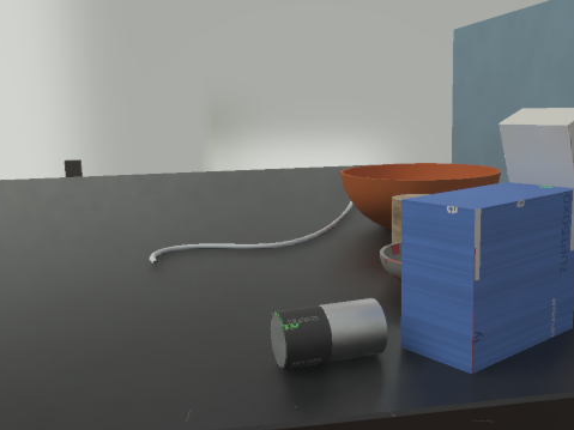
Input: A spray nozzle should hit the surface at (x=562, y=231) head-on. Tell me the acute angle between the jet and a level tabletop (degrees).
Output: 0°
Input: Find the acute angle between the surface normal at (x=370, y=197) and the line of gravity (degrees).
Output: 67°
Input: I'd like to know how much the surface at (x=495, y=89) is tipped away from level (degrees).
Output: 90°
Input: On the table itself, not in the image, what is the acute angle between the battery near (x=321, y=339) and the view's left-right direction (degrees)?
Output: 18°
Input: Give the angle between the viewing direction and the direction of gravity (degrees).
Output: 80°
